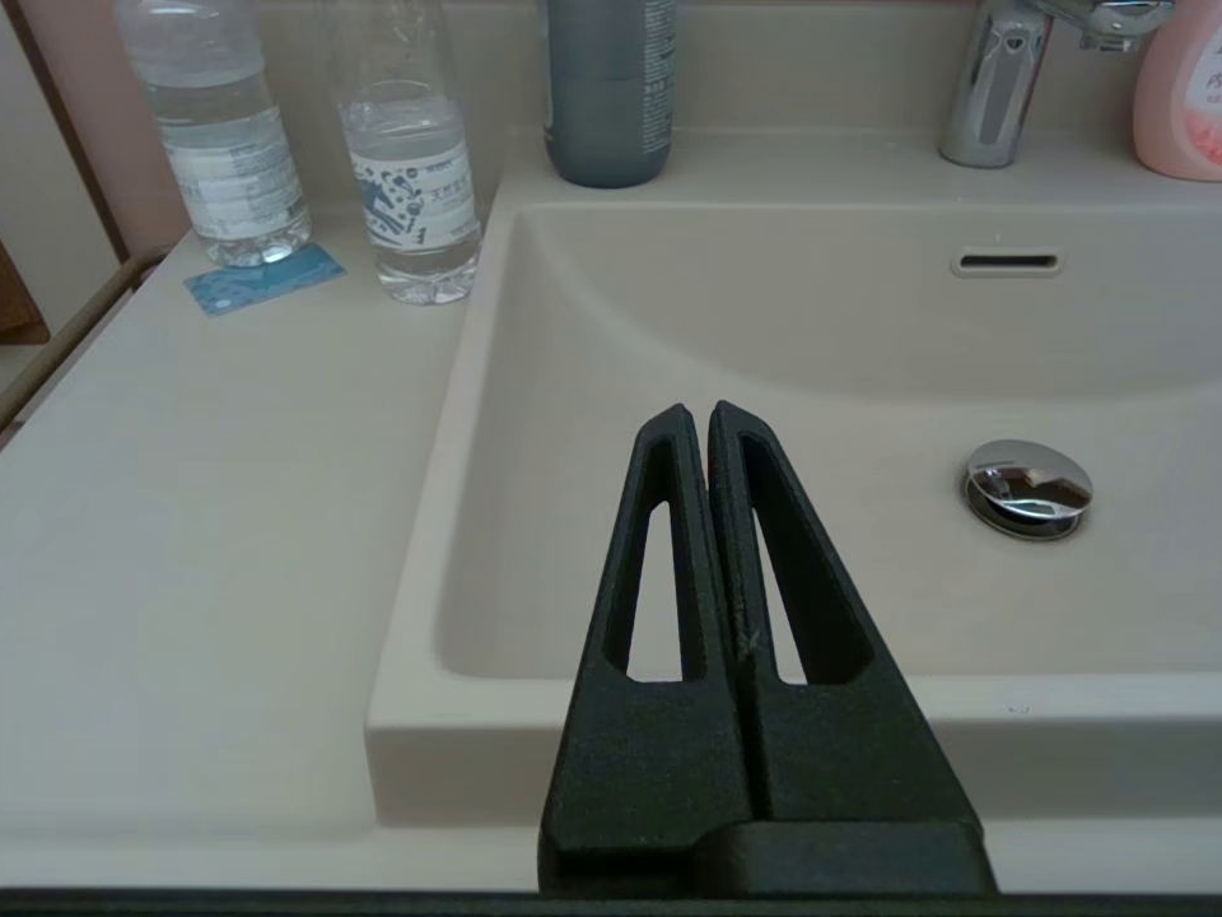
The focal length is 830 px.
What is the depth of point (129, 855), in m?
0.250
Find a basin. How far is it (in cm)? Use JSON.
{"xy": [1092, 645], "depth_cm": 38.3}
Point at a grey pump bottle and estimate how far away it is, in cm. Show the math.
Pixel: (595, 135)
Edge pixels: (546, 94), (672, 94)
Size in pixels = 672 − 546 = 126 px
Real size ≈ 6.9 cm
Depth = focal length × real size ÷ size in pixels = 830 × 6.9 ÷ 126 = 45.5 cm
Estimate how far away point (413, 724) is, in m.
0.215
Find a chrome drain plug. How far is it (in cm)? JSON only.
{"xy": [1025, 488], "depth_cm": 44.7}
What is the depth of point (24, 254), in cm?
58.6
